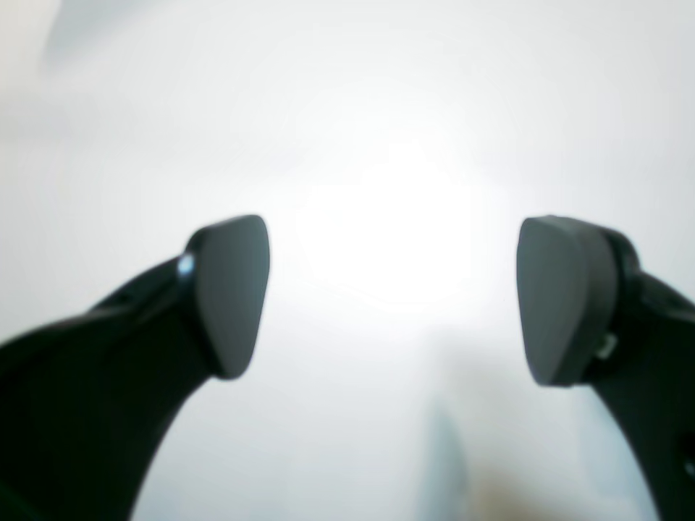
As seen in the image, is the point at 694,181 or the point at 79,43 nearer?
the point at 694,181

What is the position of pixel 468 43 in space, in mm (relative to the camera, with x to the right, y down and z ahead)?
(75, -134, 236)

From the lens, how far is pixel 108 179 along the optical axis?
1.154 ft

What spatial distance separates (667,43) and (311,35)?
22.1cm

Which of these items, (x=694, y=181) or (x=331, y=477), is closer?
(x=694, y=181)

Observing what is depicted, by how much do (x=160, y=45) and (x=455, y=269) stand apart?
0.32 metres

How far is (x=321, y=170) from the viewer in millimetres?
269

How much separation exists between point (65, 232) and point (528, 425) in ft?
1.27

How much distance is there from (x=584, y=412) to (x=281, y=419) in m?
0.18

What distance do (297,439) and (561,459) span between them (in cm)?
15.5

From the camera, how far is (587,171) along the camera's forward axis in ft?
0.65

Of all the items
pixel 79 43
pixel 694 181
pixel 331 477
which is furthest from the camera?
pixel 79 43

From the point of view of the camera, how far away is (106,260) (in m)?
0.34

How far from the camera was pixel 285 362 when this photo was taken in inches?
10.36

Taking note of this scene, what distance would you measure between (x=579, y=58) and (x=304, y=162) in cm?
17.9

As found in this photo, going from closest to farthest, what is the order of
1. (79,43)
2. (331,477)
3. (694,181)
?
(694,181), (331,477), (79,43)

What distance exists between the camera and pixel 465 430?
210 millimetres

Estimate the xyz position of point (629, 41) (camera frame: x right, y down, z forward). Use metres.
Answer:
(0.153, -0.120, 0.197)

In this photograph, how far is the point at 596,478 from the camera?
180mm

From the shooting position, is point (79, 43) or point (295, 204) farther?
point (79, 43)

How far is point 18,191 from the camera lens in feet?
1.29

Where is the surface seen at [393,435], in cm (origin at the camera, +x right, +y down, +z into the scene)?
(2.7, 10.2, 22.7)

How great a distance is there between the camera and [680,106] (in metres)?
0.18
